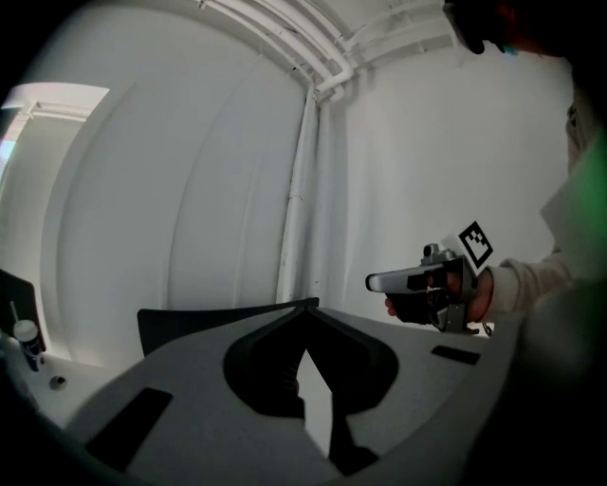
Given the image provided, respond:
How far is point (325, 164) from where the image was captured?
3.249 ft

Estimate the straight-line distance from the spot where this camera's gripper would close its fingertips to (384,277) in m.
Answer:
0.118

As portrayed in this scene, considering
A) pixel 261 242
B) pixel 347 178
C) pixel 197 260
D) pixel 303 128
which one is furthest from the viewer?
pixel 347 178

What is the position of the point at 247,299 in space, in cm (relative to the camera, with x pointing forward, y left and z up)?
(64.6, 27.9, -28.3)

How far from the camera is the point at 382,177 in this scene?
0.951 meters

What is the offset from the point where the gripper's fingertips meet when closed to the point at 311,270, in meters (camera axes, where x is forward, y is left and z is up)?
(0.746, -0.038, -0.119)

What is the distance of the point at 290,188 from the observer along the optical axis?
2.767 ft

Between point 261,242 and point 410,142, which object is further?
point 410,142

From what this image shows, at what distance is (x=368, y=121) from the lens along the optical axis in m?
1.078

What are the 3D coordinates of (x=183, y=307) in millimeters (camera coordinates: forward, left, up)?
(439, 477, -259)

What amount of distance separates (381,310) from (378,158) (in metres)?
1.143

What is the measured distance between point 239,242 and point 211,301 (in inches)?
11.43

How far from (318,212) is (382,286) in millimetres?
789

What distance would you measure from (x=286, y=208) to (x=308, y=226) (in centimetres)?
17.8

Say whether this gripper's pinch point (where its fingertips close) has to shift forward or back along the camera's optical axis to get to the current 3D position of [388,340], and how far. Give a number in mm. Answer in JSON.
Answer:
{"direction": "back", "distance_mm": 62}

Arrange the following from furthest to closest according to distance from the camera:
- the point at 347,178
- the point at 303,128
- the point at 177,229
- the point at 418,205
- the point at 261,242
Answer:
the point at 347,178 → the point at 303,128 → the point at 418,205 → the point at 261,242 → the point at 177,229

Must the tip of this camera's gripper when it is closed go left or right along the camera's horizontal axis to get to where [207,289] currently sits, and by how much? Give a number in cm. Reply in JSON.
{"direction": "left", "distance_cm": 41.3}

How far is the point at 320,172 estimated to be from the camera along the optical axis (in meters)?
0.977

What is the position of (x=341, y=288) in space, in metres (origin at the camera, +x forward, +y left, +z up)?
(1.030, -0.285, -0.349)

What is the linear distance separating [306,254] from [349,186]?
69.3 centimetres

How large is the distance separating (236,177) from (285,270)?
0.517 meters

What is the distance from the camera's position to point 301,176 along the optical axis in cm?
78.8

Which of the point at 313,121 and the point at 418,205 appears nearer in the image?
the point at 418,205

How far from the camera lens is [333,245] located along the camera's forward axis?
1084mm

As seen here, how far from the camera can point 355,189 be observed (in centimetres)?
108.0

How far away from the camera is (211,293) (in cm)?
52.6

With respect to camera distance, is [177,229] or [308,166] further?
[308,166]
